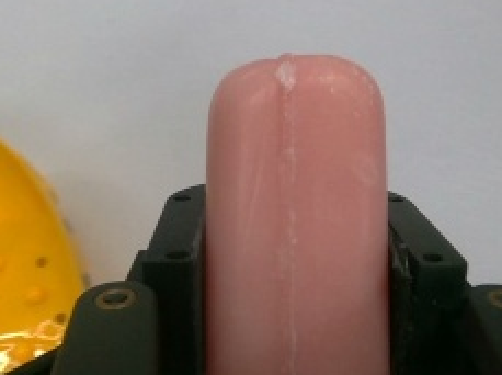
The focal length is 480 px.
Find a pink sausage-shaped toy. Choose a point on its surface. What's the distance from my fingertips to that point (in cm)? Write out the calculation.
Where the fingertips would meet: pixel (275, 216), depth: about 10.8 cm
Pink sausage-shaped toy: pixel (297, 351), depth: about 7.6 cm
Ahead = object depth - fingertip depth = 7.6 - 10.8 = -3.2 cm
Right of the fingertips: about 0.2 cm
Down from the fingertips: about 2.3 cm
Straight-line distance = sqrt(ahead^2 + right^2 + down^2) = sqrt((-3.2)^2 + 0.2^2 + 2.3^2) = 3.9 cm
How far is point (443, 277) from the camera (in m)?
0.076
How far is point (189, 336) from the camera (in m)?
0.081
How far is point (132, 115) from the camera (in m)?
0.229
